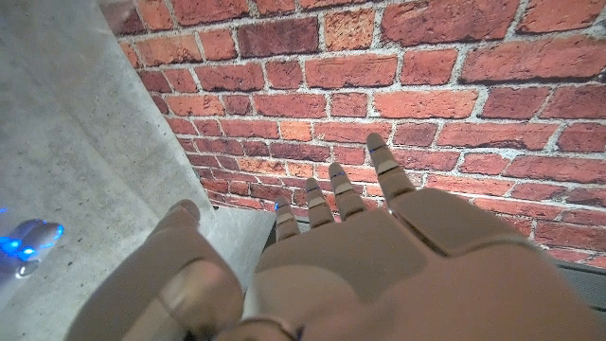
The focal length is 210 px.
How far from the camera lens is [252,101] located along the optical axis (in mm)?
544

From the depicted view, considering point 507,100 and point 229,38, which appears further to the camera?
point 229,38

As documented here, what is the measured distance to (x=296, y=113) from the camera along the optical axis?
0.527m

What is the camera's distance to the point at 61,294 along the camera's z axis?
550 mm

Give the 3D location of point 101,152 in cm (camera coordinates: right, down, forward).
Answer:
(-55.6, -6.0, 59.5)

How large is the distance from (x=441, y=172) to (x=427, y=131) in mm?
127

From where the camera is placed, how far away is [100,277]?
630 millimetres

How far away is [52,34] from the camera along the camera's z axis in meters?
0.484

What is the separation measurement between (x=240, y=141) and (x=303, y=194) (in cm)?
27.0

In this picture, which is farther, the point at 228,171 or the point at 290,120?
the point at 228,171

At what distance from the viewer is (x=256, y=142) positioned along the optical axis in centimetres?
63.8

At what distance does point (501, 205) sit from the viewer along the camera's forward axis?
0.539 meters

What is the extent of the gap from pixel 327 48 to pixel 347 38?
1.59 inches

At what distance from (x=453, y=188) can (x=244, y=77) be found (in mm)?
585

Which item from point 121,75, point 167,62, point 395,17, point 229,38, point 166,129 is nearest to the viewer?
point 395,17

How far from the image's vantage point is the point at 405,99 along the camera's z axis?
1.413 feet

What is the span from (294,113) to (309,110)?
0.135ft

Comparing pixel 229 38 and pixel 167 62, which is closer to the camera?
pixel 229 38

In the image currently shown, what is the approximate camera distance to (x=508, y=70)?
1.159 ft

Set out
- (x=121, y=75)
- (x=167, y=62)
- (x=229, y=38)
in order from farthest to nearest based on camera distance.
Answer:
(x=121, y=75)
(x=167, y=62)
(x=229, y=38)

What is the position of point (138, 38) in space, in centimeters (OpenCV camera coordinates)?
(-39.4, -31.3, 52.0)

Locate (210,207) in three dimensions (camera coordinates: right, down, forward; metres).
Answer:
(-0.418, 0.139, 1.003)

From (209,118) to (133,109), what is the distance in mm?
259
